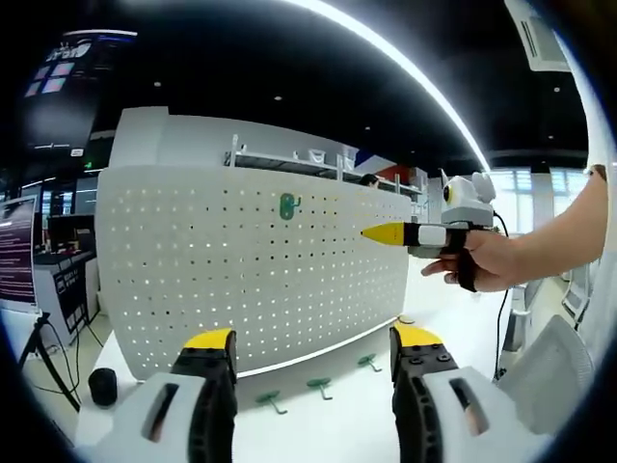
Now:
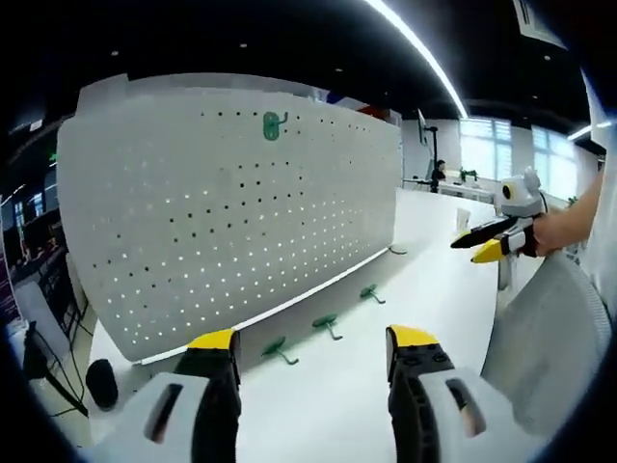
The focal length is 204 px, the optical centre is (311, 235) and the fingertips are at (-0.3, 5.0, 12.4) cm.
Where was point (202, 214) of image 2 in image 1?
[220, 262]
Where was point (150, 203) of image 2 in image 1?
[176, 243]
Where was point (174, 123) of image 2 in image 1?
[203, 191]
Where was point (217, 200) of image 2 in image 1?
[234, 253]
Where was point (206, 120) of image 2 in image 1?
[230, 194]
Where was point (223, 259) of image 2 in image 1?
[233, 304]
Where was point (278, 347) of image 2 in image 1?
[272, 398]
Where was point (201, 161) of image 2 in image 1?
[223, 224]
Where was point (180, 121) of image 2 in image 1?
[208, 190]
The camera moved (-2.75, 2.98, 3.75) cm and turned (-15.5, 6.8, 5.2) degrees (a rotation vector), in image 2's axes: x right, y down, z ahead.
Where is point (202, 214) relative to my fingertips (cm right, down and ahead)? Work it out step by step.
In image 1: (220, 262)
Lens distortion: too large to triangulate
Estimated depth ≈ 23.6 cm
Right of the camera ≈ -14.0 cm
Down from the camera ≈ -2.7 cm
From the fingertips = (right, down, depth) - fingertips = (-14.0, -2.7, 23.6) - (-0.3, 5.0, 12.4) = (-13.7, -7.7, 11.2) cm
If I closed now, would that point be between the fingertips? no
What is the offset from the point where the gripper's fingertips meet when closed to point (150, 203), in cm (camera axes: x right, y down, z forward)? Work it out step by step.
In image 1: (176, 243)
Lens distortion: too large to triangulate
Estimated depth ≈ 18.6 cm
Right of the camera ≈ -19.2 cm
Down from the camera ≈ -3.9 cm
From the fingertips = (right, down, depth) - fingertips = (-19.2, -3.9, 18.6) - (-0.3, 5.0, 12.4) = (-18.9, -8.9, 6.2) cm
If I closed now, would that point be between the fingertips? no
